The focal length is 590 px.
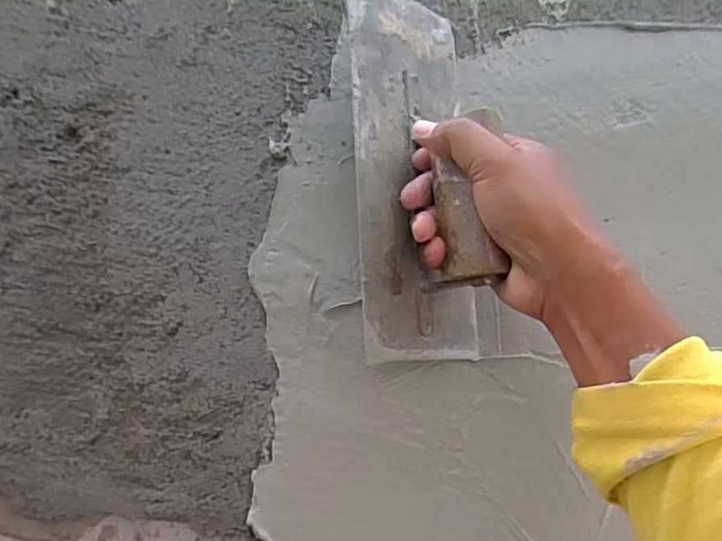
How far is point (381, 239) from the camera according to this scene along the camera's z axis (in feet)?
1.245

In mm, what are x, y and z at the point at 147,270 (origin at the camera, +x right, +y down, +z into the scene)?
(-151, 2, 438)

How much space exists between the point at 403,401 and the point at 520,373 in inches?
3.46

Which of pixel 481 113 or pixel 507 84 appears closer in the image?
pixel 481 113

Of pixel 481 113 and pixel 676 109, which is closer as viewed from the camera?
pixel 481 113

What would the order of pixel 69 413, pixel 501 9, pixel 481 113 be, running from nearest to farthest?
pixel 481 113
pixel 69 413
pixel 501 9

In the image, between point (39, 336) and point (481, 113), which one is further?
point (39, 336)

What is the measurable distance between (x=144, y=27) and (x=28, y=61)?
0.088m

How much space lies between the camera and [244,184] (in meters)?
0.451

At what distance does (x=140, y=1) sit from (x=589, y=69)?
349mm

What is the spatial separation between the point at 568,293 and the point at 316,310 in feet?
0.620

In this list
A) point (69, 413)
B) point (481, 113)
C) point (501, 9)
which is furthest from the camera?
point (501, 9)

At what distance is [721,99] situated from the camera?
454 millimetres

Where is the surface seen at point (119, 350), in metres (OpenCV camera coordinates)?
(-0.168, 0.058, 0.429)

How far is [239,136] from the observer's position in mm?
457

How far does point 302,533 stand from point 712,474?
0.867 ft

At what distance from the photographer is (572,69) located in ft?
1.520

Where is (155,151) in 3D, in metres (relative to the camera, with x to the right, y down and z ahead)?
(-0.149, -0.086, 0.456)

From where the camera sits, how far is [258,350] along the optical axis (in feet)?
1.401

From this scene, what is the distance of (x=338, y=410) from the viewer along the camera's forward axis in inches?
16.31

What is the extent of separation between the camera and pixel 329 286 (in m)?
0.432

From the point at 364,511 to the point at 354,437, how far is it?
5.1 centimetres

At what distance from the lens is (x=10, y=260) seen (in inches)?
17.41
